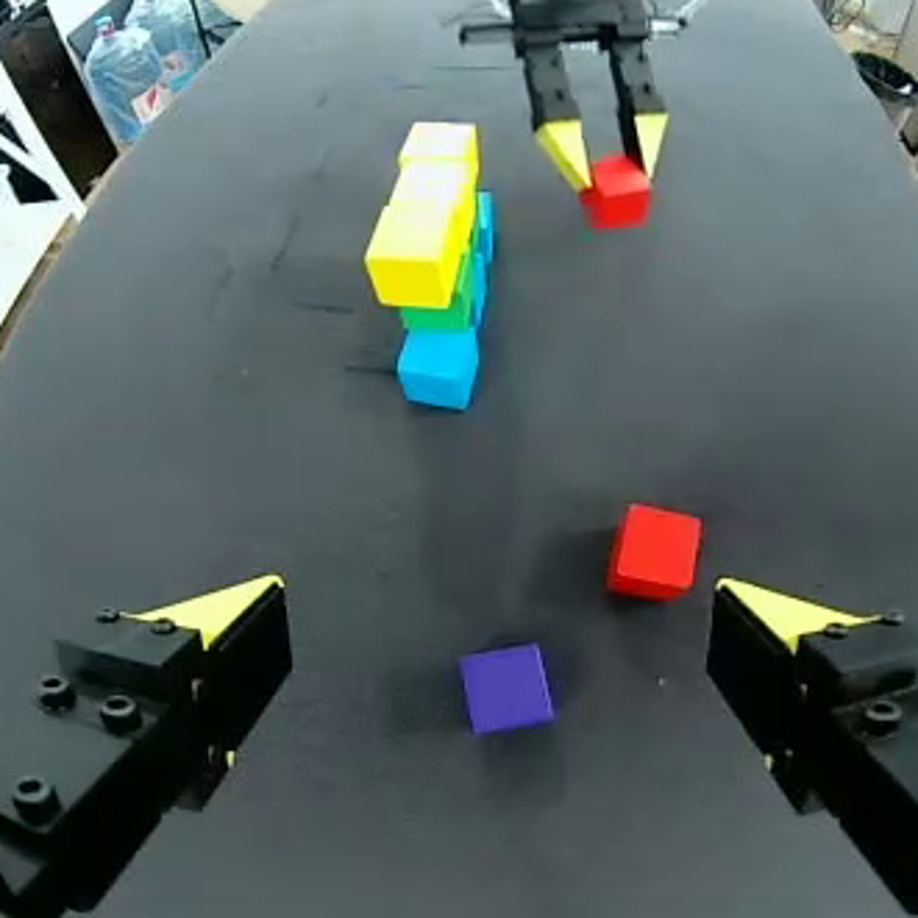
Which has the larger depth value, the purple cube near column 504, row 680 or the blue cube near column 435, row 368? The blue cube.
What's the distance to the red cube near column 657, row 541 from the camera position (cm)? 21.8 cm.
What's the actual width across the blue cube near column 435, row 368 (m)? 0.035 m.
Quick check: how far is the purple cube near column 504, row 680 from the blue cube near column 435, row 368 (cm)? 13.7 cm.
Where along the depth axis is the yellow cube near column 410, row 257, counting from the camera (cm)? 21.9 cm.
